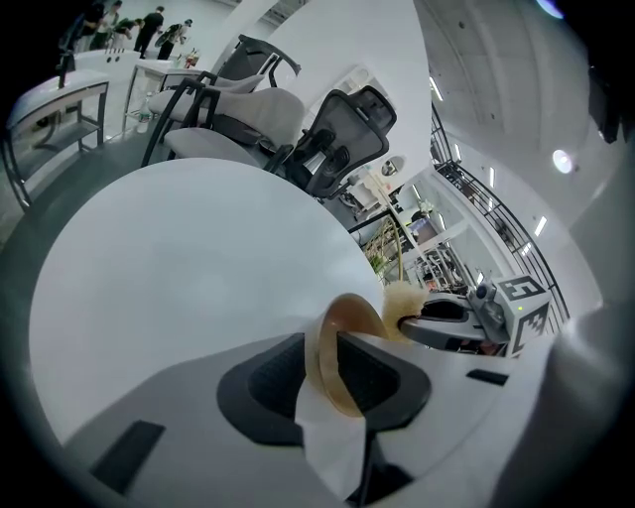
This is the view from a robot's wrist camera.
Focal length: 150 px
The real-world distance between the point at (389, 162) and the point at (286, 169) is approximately 275.5 cm.
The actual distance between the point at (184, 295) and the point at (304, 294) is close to 12.6 cm.
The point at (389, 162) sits 269.4 cm from the camera.
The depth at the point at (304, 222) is 25.0 cm.
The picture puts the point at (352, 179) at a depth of 123.8 cm.
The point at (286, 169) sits 102.5 cm from the camera.
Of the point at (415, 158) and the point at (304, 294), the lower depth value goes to the point at (304, 294).
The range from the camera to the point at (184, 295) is 9.1 cm.
